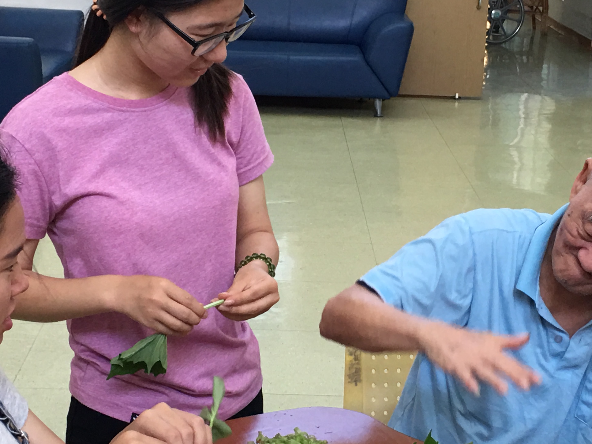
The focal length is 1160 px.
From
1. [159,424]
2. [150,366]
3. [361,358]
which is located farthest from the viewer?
[361,358]

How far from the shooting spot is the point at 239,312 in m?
1.99

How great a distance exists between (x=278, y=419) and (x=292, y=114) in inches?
270

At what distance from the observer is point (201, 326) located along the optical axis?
205 centimetres

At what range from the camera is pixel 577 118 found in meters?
9.09

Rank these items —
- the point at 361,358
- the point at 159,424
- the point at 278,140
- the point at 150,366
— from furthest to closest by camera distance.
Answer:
the point at 278,140
the point at 361,358
the point at 150,366
the point at 159,424

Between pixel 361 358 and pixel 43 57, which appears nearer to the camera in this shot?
pixel 361 358

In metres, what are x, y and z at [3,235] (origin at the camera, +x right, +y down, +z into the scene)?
(-0.36, 0.02, 1.44)

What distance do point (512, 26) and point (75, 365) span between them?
44.8ft

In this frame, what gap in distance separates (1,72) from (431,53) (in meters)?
3.97

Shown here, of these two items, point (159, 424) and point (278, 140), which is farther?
point (278, 140)

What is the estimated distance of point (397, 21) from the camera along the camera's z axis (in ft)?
28.2

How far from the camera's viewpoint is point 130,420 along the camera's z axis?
6.75 ft

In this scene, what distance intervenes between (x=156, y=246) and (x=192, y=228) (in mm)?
72

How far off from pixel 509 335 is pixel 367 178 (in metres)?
4.92

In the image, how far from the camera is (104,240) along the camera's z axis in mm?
1966

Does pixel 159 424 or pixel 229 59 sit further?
pixel 229 59

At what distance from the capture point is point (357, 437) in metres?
1.97

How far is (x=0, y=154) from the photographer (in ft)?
5.14

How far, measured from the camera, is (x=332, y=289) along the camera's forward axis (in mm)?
4999

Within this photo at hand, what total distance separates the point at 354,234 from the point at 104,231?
3839 mm

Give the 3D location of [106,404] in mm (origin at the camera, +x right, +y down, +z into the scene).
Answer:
(-333, 321, 2048)

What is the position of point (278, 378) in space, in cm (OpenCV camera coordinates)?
(-6, 55, 407)
